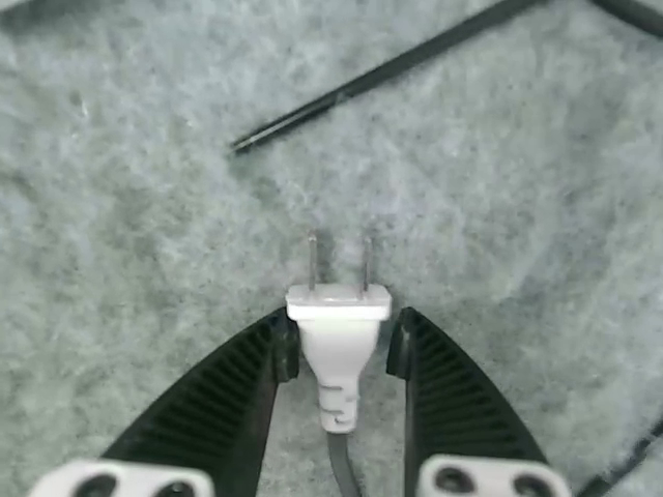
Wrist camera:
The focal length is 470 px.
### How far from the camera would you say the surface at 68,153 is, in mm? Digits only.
103

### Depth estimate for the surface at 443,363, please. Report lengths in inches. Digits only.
4

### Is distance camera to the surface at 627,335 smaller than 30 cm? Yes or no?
yes

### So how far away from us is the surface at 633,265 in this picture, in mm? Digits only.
128

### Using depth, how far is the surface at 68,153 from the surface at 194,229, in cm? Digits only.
3

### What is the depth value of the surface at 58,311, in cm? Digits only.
12

